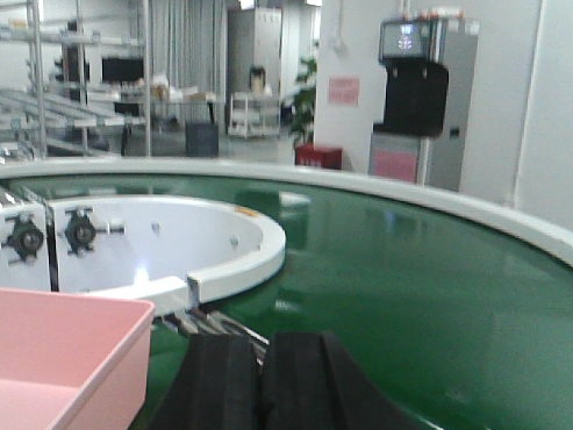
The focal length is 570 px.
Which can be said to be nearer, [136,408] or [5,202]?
[136,408]

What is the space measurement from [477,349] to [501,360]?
0.03 metres

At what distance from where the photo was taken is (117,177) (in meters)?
1.56

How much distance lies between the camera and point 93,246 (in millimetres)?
1168

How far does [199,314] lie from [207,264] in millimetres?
392

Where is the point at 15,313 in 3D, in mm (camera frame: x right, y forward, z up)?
(-276, 576, -100)

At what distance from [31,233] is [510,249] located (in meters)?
0.89

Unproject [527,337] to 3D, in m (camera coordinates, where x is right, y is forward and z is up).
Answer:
(0.292, 0.720, -0.150)

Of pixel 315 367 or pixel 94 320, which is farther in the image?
pixel 94 320

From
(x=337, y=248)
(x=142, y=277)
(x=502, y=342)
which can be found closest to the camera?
(x=502, y=342)

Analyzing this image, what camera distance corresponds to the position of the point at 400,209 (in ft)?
4.36

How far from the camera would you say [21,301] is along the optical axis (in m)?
0.57

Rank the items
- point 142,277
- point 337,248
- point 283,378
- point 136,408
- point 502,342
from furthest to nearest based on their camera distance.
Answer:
point 142,277 → point 337,248 → point 502,342 → point 136,408 → point 283,378

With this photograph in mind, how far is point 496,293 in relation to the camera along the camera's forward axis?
2.809 ft

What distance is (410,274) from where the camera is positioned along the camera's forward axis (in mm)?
919

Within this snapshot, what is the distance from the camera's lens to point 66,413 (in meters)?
0.38

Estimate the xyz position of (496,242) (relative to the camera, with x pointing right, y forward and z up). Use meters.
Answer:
(0.392, 1.103, -0.051)

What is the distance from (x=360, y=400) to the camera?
0.09m

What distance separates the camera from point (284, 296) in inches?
32.09

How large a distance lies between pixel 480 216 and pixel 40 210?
2.915ft

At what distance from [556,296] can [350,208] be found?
0.55 meters

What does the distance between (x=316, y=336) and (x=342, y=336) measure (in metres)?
0.61

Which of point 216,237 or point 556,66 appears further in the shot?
point 556,66
